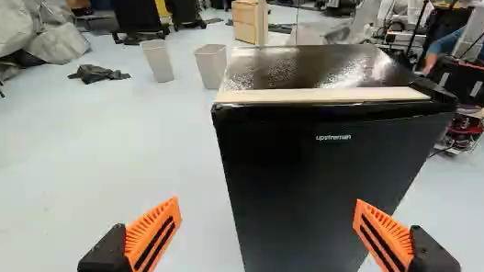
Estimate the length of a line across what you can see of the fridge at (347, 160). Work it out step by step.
True size ≈ 45.8 cm
Opposite edges: (223, 164), (425, 159)
Size in pixels = √((425 − 223)² + (164 − 159)²) = 202 px
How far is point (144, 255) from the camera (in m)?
0.128
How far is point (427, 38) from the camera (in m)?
2.109
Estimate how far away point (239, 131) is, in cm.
43.3
